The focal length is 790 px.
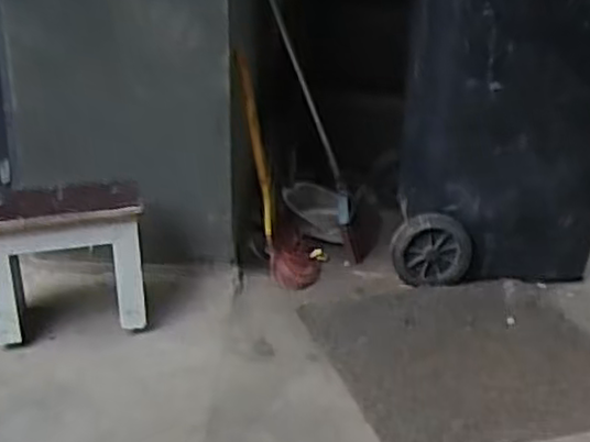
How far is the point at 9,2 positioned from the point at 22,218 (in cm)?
43.4

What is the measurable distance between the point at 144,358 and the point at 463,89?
82.1 cm

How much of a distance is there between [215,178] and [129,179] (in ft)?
0.584

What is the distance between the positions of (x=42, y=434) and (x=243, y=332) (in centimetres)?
41.9

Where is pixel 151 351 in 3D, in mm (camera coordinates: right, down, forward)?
(-265, 241, 1445)

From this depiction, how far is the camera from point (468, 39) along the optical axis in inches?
61.51

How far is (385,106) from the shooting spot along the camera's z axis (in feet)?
7.708

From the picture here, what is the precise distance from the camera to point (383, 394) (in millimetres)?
1380

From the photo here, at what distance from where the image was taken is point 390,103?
234.9 cm

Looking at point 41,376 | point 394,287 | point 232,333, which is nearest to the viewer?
point 41,376

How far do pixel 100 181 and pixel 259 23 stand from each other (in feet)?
1.995

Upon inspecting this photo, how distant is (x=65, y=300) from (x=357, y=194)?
2.617 feet

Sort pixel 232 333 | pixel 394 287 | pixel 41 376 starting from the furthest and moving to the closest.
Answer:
pixel 394 287 > pixel 232 333 > pixel 41 376

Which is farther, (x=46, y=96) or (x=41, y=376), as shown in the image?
(x=46, y=96)

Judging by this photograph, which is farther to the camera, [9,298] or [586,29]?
[586,29]

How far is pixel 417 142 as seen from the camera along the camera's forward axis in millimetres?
1730

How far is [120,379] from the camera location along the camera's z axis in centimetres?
137.7

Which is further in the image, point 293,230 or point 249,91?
point 293,230

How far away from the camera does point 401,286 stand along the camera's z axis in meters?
1.734

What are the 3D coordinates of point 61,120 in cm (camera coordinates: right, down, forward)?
(-47.4, -20.4, 158.1)

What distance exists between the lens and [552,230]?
1.737 metres

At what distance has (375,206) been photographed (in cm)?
204.2

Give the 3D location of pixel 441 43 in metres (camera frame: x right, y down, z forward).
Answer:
(0.298, -0.360, 1.604)
